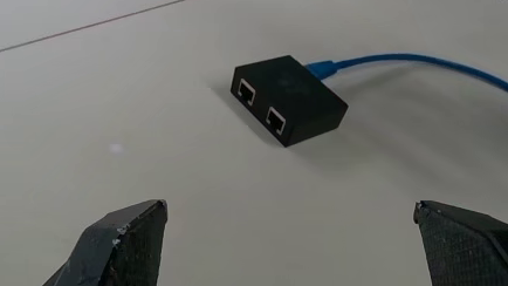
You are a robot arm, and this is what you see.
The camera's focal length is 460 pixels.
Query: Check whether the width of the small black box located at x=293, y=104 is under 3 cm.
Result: No.
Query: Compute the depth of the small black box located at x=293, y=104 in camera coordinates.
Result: It's 25.0 cm away.
